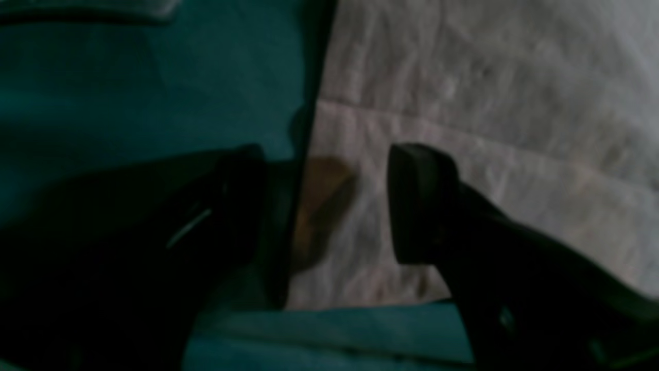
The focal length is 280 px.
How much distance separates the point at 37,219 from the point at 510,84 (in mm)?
195

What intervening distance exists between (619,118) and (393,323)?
17.2 cm

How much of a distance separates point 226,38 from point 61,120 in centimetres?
5.9

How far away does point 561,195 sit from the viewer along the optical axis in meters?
0.14

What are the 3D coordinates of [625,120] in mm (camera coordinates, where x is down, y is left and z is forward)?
(-39, -167, 158)

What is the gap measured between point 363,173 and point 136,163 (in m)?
0.08

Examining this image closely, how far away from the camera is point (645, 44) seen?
16.3 cm

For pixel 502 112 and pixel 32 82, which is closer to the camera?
pixel 32 82

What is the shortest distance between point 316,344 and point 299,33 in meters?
0.12

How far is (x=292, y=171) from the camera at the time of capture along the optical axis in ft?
0.35

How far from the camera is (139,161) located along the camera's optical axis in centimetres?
9.3

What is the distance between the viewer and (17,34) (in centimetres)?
8.4

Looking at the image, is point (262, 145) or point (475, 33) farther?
point (475, 33)

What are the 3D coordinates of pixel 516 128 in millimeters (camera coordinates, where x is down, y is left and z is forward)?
(-30, -89, 136)

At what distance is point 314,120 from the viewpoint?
0.359ft

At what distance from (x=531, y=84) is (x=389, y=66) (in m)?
0.08

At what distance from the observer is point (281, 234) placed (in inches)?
4.18

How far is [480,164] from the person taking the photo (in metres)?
0.13

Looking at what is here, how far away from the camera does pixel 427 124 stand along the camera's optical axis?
12.3 cm

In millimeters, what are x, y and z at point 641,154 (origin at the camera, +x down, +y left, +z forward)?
(-20, -182, 162)
